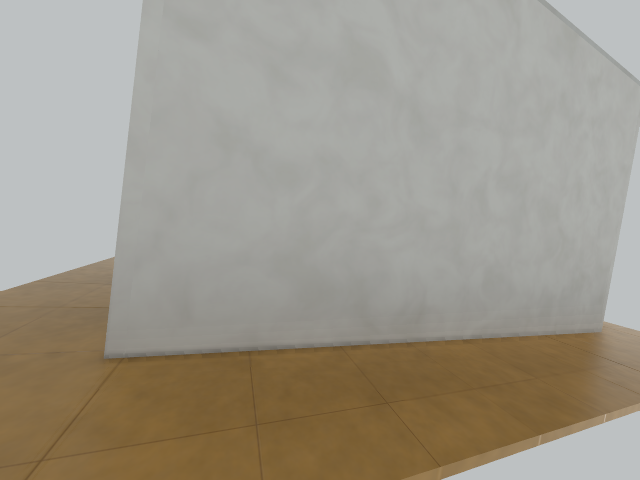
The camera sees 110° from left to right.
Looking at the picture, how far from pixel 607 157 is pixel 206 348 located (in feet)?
14.387

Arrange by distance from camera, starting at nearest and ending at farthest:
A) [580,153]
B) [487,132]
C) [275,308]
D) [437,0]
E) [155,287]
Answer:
[155,287] → [275,308] → [437,0] → [487,132] → [580,153]

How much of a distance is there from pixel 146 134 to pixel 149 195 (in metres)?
0.289

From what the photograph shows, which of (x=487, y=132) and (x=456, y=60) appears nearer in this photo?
(x=456, y=60)

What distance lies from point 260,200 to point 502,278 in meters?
2.261

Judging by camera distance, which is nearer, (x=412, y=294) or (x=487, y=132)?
(x=412, y=294)

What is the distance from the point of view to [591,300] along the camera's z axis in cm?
272.0

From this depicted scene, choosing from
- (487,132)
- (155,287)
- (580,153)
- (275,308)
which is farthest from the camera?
(580,153)

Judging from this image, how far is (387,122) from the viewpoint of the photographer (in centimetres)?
155.1

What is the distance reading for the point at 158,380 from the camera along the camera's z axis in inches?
40.02

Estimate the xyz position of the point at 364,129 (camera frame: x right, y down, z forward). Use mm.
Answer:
(292, -725, 1495)

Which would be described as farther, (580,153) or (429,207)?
(580,153)

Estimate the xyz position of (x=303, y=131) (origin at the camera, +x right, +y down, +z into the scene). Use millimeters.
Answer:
(-98, -646, 1357)

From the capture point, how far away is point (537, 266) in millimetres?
2286

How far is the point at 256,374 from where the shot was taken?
1149 millimetres

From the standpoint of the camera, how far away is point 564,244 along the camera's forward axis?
2.423 metres

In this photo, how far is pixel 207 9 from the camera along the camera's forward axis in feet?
3.739

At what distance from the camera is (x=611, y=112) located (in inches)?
99.84

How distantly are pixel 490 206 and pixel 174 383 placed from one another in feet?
8.233

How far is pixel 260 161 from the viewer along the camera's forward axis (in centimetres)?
128.6

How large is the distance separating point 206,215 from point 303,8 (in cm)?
129.7

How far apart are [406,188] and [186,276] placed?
4.967 feet

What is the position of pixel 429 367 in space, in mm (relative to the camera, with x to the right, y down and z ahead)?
(696, 810, 1448)
